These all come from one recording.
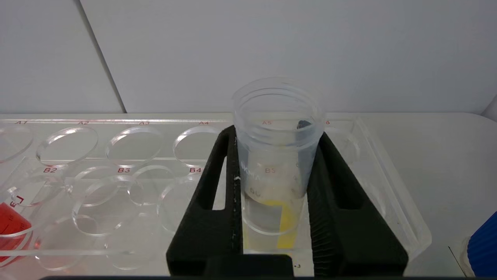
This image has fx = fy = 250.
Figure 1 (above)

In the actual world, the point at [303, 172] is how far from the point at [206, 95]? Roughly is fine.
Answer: 182 mm
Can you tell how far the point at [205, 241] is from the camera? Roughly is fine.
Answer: 70 mm
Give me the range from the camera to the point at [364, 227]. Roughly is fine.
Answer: 73 mm
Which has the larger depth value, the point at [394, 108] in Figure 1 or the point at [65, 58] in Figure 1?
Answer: the point at [394, 108] in Figure 1
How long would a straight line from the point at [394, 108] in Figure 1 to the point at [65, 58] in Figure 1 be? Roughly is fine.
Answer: 335 mm
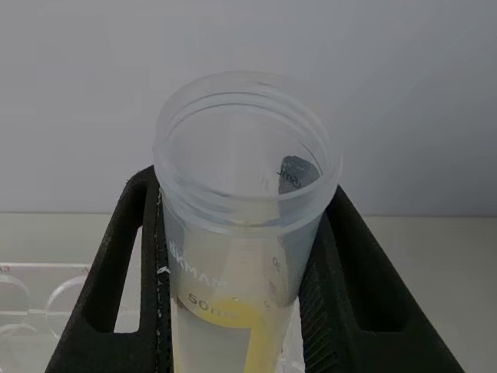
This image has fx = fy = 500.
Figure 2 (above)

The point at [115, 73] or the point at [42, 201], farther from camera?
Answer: the point at [42, 201]
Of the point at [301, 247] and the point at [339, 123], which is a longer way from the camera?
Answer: the point at [339, 123]
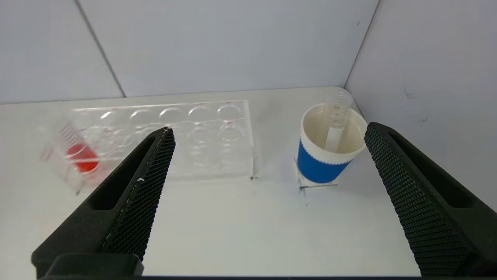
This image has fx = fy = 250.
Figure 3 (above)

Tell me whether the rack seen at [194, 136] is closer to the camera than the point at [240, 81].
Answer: yes
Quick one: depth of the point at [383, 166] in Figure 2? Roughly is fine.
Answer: 324 mm
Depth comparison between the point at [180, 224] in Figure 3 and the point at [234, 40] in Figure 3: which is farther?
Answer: the point at [234, 40] in Figure 3
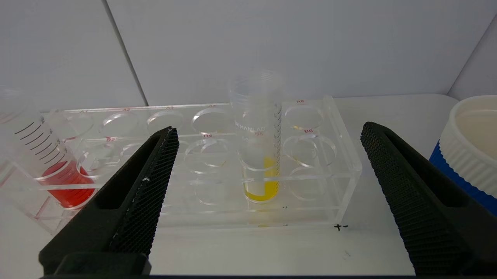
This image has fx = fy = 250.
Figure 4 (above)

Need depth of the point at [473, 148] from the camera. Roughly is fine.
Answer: 140 mm
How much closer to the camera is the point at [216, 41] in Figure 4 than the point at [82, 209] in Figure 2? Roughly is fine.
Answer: 43 mm
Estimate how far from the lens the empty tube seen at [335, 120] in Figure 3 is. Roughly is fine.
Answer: 307 mm
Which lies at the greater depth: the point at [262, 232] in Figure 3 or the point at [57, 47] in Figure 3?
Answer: the point at [57, 47] in Figure 3
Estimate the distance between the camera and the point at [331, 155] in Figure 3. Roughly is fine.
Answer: 273 mm
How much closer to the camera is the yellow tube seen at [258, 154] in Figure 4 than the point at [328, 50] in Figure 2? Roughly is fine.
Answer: 105 mm
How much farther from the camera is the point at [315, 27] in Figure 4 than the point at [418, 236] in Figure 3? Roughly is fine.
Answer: 185 mm
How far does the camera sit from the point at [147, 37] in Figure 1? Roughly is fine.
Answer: 219 mm
